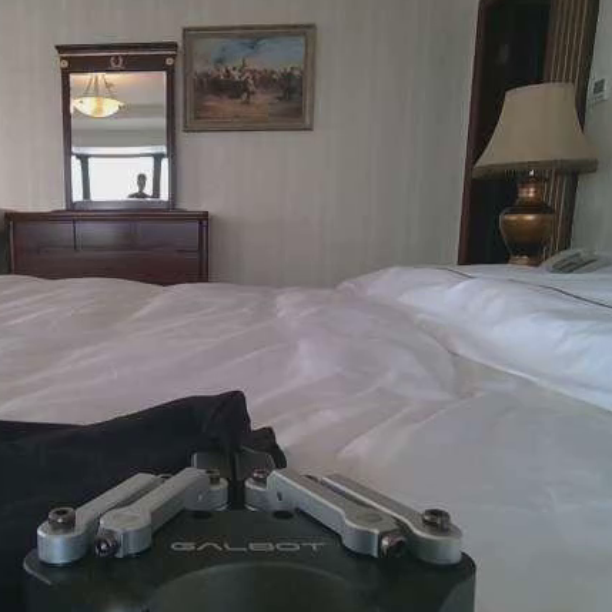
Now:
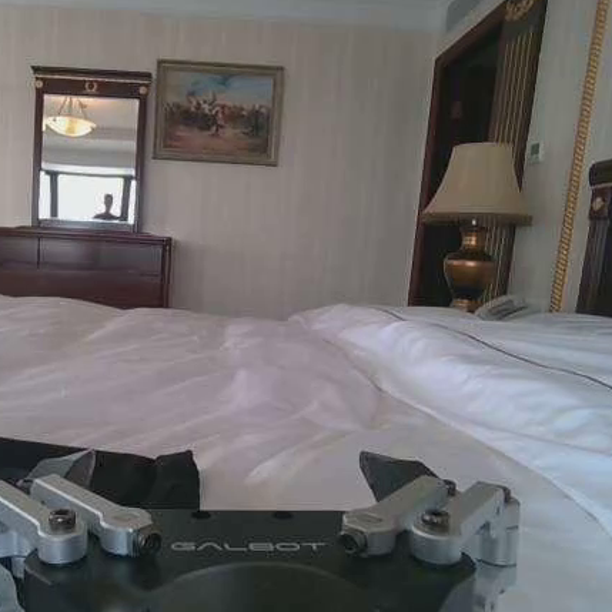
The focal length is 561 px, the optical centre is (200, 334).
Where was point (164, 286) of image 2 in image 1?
[203, 260]
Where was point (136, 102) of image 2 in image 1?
[163, 74]
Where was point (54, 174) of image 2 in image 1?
[85, 158]
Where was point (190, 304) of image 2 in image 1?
[231, 277]
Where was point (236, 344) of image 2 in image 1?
[290, 314]
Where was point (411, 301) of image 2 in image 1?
[462, 261]
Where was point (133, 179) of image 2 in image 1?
[164, 156]
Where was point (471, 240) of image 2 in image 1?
[528, 192]
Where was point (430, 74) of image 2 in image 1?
[473, 18]
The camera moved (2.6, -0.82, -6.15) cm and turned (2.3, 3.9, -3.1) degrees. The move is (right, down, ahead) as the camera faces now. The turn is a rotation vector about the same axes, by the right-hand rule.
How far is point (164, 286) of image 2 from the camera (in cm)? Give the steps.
In image 1: (203, 260)
Lens distortion: small
With the camera's turn undone = (203, 260) rotated by (-2.3, -3.9, 3.1) degrees = (168, 282)
Shift in x = 168 - 164 = 4 px, too small to triangulate
Depth by eye ≈ 323.3 cm
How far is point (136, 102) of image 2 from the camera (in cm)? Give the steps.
In image 1: (163, 74)
Lens distortion: small
With the camera's turn undone = (163, 74) rotated by (-2.3, -3.9, 3.1) degrees = (139, 97)
Shift in y = 97 - 102 = -5 px, too small to triangulate
Depth by eye ≈ 351.0 cm
